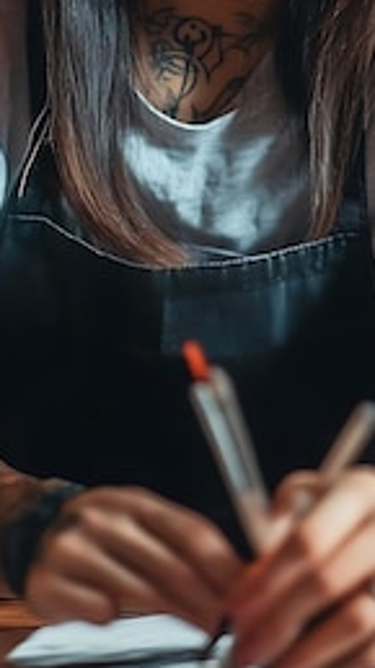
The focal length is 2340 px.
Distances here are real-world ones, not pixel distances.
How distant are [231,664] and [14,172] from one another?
0.52 metres

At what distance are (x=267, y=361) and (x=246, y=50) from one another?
23 cm

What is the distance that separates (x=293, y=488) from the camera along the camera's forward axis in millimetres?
1239

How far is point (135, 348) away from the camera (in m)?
1.72

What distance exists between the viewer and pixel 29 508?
134 centimetres

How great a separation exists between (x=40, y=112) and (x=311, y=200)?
205 millimetres

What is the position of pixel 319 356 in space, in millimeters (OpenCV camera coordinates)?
(97, 16, 1721)

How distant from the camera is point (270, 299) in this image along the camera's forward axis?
1.69 metres

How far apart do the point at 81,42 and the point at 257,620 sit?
0.57 m

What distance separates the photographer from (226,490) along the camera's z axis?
1.73 metres

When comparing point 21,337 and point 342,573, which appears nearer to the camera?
point 342,573

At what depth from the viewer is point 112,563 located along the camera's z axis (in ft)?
4.16

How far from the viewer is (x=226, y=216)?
170 centimetres

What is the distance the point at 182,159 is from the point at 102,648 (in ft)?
1.42

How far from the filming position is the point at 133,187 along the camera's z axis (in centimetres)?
168

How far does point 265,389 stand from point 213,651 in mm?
376

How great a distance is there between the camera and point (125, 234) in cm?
167

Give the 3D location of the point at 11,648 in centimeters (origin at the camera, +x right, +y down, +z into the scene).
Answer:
(-10, 18, 139)

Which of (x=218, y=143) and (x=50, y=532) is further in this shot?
(x=218, y=143)

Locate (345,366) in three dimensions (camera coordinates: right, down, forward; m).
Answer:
(0.12, 0.02, 1.72)
